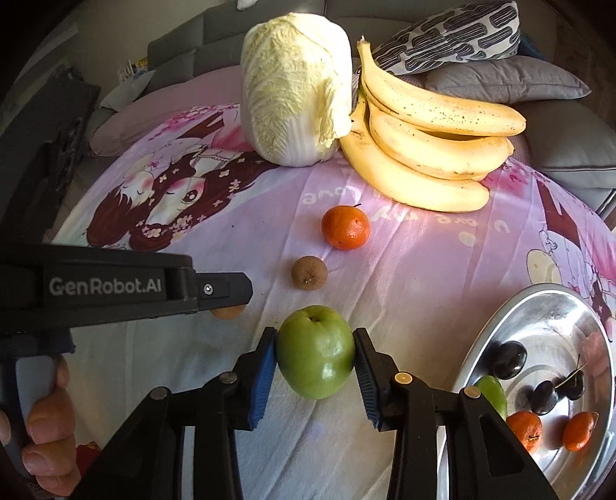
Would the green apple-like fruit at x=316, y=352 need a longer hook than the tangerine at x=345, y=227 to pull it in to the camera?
No.
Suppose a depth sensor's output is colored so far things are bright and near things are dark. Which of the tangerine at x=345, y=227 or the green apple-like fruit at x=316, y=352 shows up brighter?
The tangerine.
